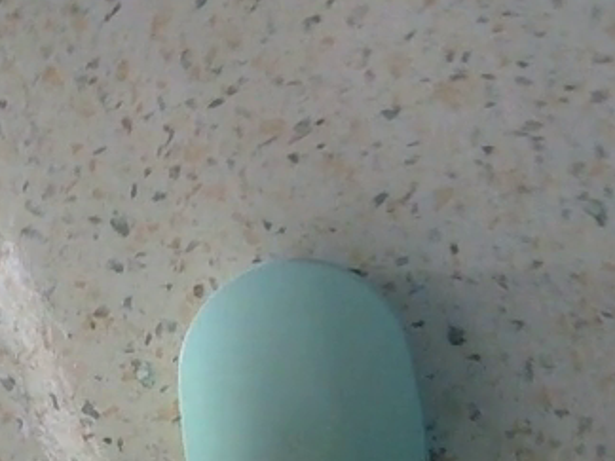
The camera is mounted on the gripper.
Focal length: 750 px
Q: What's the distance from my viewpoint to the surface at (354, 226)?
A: 0.148 m.
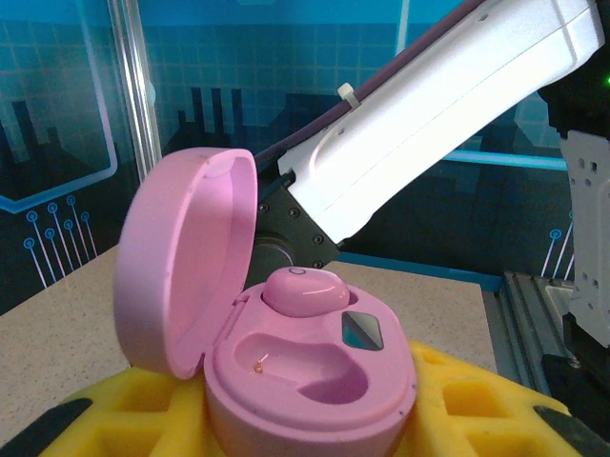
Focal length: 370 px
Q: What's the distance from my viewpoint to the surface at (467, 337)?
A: 0.516 m.
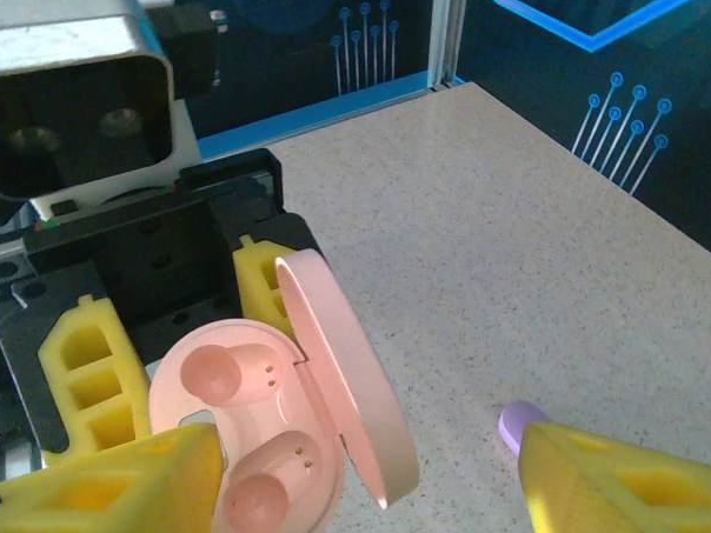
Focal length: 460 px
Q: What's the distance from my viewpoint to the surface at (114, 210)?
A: 0.139 m.
